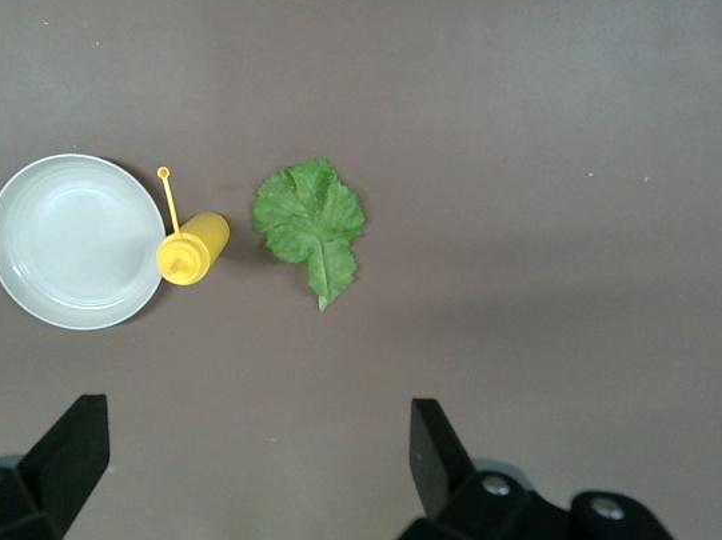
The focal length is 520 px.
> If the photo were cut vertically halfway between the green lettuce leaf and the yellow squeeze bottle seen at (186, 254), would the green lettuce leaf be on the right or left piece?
right
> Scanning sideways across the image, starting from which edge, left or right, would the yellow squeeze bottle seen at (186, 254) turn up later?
right
